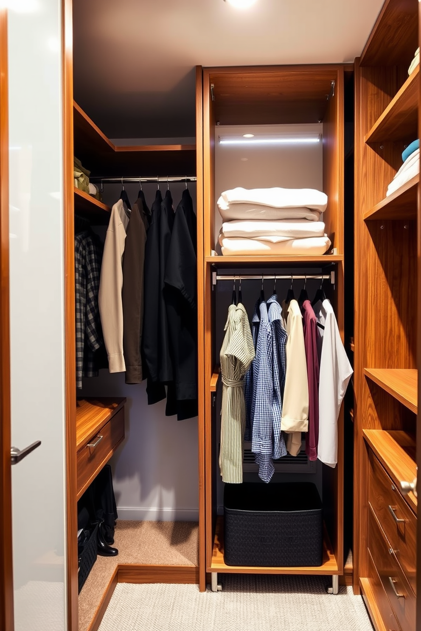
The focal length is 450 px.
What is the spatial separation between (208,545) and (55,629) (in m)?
0.88

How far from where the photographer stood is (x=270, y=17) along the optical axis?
1640 millimetres

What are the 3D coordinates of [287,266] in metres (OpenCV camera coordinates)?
(0.40, -0.25, 2.33)

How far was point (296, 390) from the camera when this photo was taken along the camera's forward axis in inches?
76.0

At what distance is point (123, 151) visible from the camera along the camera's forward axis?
7.43 feet

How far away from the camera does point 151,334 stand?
84.8 inches

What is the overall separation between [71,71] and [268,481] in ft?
5.62

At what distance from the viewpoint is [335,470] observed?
2117mm

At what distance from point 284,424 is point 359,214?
979 mm

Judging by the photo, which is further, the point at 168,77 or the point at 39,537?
the point at 168,77

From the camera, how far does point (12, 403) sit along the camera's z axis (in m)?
1.09

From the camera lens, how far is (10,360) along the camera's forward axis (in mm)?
1070

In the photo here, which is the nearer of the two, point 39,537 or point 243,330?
point 39,537

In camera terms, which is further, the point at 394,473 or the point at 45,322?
the point at 394,473

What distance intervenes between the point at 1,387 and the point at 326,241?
4.92ft

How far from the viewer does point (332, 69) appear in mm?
1985

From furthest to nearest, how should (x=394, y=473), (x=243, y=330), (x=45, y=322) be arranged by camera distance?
1. (x=243, y=330)
2. (x=394, y=473)
3. (x=45, y=322)

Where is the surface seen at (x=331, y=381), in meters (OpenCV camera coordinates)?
(0.52, 0.28, 1.92)

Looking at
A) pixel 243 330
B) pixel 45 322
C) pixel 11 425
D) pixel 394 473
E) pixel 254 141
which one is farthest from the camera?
pixel 254 141

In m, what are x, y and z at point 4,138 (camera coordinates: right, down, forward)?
(-0.46, -0.40, 1.01)

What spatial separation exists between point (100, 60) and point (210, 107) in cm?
51

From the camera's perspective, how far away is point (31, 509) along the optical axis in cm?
120

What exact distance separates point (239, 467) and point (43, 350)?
3.61 ft
